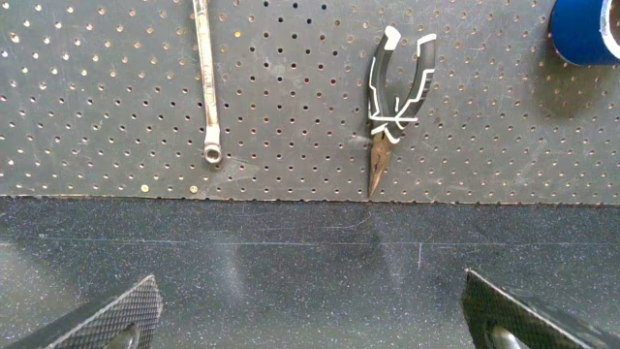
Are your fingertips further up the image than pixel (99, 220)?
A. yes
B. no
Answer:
B
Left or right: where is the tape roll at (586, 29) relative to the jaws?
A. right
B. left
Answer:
A
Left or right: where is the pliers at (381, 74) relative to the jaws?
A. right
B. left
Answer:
A
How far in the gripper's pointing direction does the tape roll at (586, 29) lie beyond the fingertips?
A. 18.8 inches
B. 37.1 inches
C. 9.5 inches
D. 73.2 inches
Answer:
C
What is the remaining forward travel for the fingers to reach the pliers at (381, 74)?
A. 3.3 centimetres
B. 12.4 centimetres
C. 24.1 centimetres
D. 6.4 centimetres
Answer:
C
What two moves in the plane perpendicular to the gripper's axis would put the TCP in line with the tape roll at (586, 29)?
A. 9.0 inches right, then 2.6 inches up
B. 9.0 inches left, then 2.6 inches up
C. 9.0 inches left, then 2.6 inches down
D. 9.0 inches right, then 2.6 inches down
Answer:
A
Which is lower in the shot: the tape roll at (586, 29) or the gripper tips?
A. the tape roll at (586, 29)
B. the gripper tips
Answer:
B
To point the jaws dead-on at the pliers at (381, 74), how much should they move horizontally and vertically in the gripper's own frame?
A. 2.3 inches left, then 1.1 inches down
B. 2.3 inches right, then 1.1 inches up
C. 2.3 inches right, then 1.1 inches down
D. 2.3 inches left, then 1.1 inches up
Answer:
B
